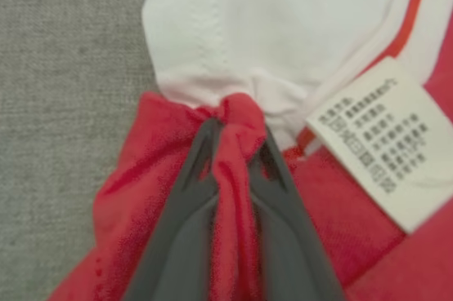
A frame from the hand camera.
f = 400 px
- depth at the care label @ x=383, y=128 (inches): 3.5
